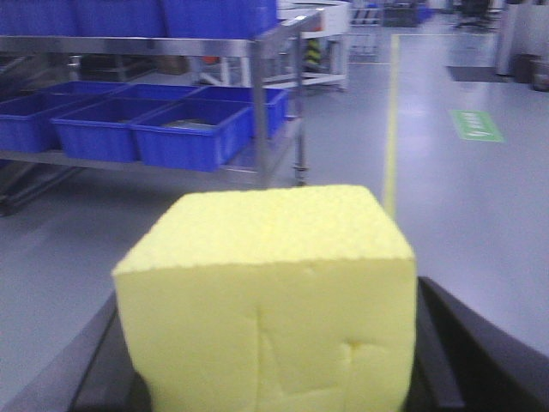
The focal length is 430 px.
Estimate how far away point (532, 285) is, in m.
1.55
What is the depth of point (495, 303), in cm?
148.3
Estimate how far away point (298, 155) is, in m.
2.38
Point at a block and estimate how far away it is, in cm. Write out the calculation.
Location: (275, 291)
Opposite edges: (117, 298), (416, 298)
Span in the image = 416 - 117 = 299 px
Physical span ≈ 5.5 cm
Distance = focal length * physical span / span in the image = 430 * 5.5 / 299 = 7.9 cm
